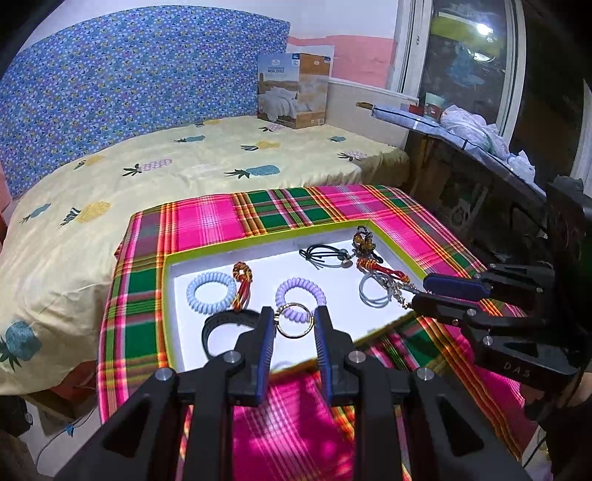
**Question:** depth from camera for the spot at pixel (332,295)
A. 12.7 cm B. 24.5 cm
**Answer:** B.

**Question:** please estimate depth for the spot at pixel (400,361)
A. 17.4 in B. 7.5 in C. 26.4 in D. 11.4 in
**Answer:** B.

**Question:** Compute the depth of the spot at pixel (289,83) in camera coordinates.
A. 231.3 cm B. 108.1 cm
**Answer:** B.

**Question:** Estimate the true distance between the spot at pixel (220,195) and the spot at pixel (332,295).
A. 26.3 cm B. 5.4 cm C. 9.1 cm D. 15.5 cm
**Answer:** A.

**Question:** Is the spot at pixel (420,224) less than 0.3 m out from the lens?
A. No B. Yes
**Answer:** A.

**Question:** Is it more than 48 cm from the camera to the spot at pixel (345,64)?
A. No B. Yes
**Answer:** B.

